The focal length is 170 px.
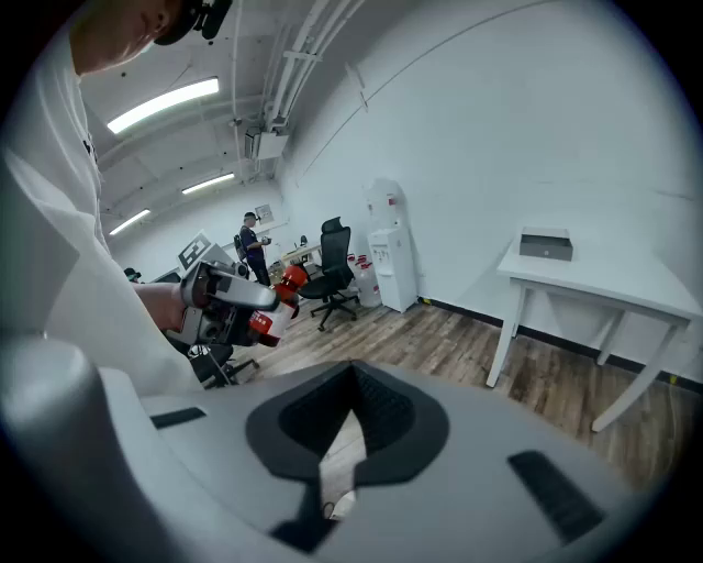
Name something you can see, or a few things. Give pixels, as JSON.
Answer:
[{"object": "bottle", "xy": [269, 313]}]

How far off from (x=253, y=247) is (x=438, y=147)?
7.741 feet

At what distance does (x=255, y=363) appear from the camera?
1.340 m

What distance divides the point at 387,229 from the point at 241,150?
2778 millimetres

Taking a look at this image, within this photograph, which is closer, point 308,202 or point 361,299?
point 361,299

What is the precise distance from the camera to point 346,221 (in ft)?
6.704

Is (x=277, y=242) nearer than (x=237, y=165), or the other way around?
(x=237, y=165)

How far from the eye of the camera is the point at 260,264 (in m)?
2.246

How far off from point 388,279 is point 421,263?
1.077 ft

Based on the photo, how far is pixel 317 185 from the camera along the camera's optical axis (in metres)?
2.205

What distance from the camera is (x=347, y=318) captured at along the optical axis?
66.06 inches

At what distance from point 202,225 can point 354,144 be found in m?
3.645

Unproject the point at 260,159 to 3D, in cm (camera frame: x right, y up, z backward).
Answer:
(-181.4, 238.4, -266.8)

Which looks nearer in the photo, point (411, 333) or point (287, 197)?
point (411, 333)

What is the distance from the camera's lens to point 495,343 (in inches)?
35.74

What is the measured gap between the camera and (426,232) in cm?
123.3

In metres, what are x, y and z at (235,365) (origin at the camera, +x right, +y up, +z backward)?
(-1.198, -0.890, -1.404)

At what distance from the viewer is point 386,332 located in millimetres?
1361
